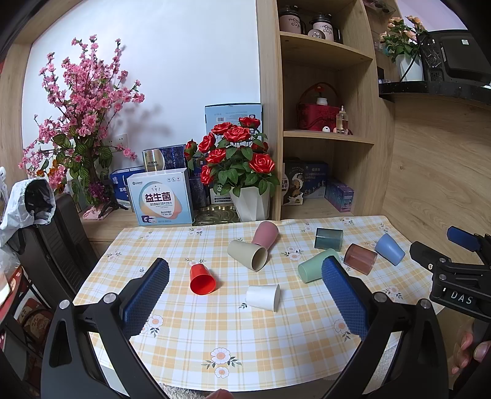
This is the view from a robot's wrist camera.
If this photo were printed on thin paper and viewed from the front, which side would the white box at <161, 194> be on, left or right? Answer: left
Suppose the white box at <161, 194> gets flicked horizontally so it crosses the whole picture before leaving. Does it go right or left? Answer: right
